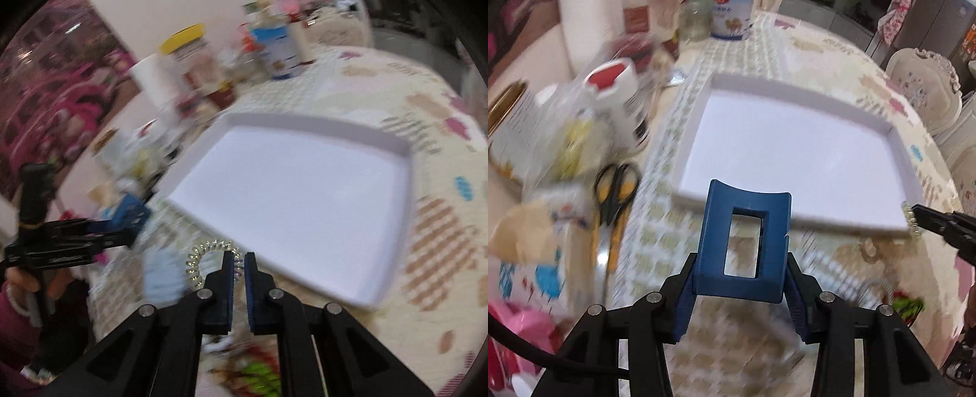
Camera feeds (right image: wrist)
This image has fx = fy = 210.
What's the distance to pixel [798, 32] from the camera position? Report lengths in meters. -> ~0.518 m
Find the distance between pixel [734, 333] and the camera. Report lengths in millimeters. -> ~157 mm
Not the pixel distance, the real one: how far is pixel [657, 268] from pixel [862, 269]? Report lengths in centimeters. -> ~22.0 cm
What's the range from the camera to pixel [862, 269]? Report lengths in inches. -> ~7.6 in
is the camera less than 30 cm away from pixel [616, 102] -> yes
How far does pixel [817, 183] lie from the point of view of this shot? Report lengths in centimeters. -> ~23.2 cm
